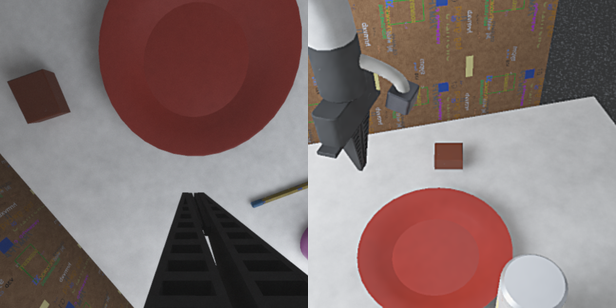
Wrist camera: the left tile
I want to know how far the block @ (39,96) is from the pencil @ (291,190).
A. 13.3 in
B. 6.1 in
A.
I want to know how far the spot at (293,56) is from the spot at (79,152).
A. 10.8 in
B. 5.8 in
A.
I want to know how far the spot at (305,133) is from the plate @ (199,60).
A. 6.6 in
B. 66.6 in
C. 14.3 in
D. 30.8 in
A.
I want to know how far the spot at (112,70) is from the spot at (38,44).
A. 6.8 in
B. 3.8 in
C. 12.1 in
B.
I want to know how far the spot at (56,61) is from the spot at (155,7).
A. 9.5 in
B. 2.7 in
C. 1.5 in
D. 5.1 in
D.
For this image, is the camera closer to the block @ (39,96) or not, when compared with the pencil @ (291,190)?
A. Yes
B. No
A.
